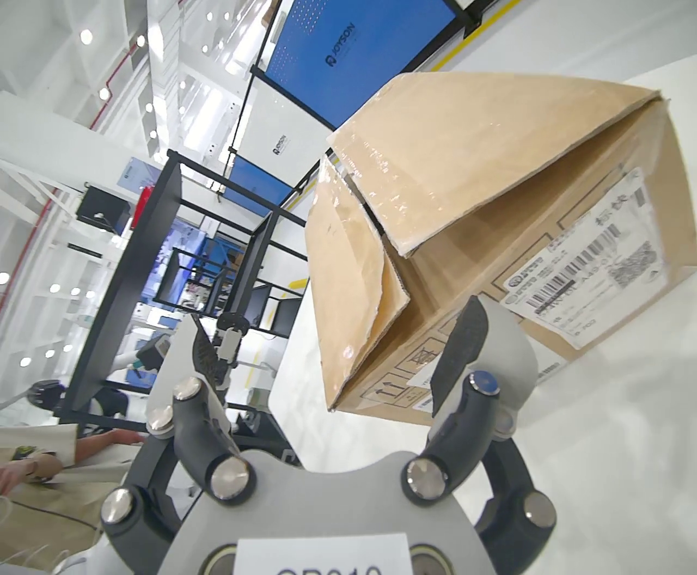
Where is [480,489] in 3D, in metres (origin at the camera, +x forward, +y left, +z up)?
(0.242, -0.132, -0.186)

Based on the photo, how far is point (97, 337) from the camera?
0.671 metres

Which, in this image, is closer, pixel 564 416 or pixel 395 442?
pixel 564 416

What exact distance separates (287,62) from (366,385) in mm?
2835

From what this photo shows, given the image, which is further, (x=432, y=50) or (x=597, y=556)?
(x=432, y=50)

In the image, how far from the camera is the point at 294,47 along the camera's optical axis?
78.89 inches

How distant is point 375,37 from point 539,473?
2.596m

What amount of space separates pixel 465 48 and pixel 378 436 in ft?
7.706

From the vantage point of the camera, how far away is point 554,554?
181 mm

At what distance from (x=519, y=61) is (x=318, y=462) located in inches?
74.63

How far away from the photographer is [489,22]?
1.483 m

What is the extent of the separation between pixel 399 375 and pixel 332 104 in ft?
9.550

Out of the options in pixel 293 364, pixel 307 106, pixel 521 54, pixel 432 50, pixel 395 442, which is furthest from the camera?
pixel 307 106

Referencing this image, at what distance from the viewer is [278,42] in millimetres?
1987

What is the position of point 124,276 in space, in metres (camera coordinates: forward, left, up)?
(0.703, 0.582, 0.038)

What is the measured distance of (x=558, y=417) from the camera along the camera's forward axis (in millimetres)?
211

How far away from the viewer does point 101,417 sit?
621 mm

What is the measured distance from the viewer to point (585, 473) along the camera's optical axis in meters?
0.184

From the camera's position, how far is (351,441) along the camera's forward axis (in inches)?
16.35

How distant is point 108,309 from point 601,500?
3.121 feet

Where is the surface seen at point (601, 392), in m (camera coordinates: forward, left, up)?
(0.193, -0.204, -0.078)

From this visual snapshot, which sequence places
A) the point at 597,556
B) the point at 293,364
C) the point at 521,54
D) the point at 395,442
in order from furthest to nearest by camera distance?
the point at 521,54, the point at 293,364, the point at 395,442, the point at 597,556

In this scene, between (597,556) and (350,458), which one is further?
(350,458)
